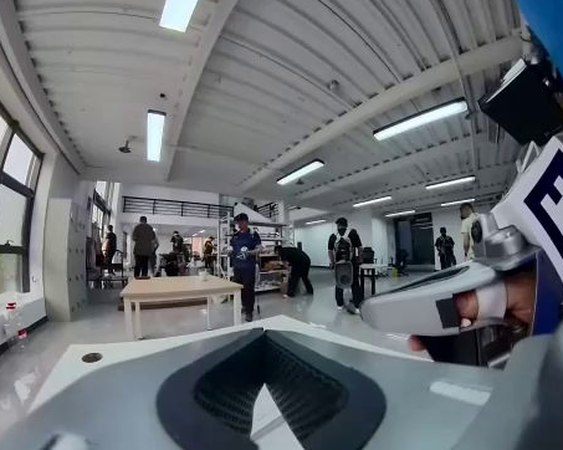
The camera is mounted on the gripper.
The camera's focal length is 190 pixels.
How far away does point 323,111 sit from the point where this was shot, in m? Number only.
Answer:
2.362
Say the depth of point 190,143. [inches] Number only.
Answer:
114.2
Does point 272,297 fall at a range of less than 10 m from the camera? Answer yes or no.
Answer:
yes
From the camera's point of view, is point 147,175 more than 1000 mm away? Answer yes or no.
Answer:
yes
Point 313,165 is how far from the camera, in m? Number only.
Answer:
3.243
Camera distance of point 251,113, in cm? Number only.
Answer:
236.8
